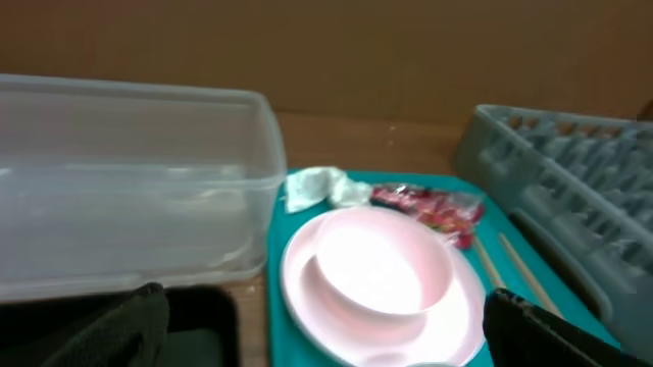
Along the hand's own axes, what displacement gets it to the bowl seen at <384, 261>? 0.057 m right; 0.142 m down; 0.192 m forward
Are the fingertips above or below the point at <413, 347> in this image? Above
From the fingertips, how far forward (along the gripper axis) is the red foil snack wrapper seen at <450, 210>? 0.260 m
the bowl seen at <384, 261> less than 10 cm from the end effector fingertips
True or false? False
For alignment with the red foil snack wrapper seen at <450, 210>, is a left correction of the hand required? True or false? False
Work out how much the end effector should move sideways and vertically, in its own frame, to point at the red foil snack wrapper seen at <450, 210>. 0.142 m right; 0.123 m down
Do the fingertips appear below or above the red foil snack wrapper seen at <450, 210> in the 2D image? Below
